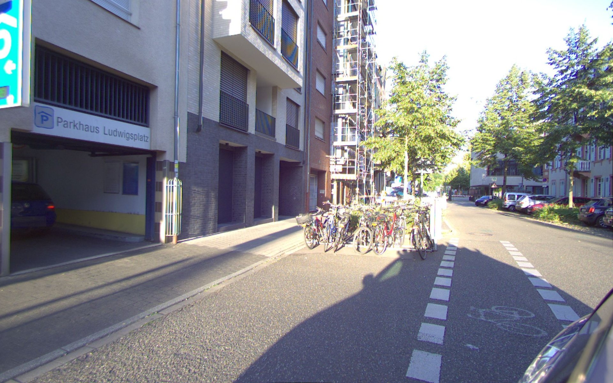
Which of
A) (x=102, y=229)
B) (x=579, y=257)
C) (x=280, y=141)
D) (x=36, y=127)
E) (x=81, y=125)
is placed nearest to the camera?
(x=36, y=127)

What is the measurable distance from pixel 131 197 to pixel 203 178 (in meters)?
1.96

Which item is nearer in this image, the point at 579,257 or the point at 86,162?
the point at 579,257

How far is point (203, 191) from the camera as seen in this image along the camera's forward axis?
30.5ft

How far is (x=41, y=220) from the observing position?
7642mm

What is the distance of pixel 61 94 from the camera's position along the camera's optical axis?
7406 millimetres

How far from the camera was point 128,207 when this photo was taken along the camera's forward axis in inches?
345

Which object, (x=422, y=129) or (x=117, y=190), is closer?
(x=117, y=190)

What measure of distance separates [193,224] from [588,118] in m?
22.3

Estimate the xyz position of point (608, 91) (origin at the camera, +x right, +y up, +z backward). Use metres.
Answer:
(11.42, 3.46, -11.83)

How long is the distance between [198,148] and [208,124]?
84cm

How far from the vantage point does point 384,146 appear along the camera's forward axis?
1232 cm

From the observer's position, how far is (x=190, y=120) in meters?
8.72

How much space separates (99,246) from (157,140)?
2.72m

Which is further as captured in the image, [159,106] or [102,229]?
[102,229]

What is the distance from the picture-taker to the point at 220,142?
1098 cm

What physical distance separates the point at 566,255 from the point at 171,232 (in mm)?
9443

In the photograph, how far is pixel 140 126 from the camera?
7437mm

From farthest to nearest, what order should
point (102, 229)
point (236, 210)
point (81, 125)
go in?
1. point (236, 210)
2. point (102, 229)
3. point (81, 125)

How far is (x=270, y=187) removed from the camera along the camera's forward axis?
45.3 feet

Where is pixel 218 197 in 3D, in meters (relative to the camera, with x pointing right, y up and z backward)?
(-2.65, -0.28, -10.00)

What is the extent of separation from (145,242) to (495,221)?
51.5 feet

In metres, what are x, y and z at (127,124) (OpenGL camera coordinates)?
(-3.92, 1.37, -7.09)
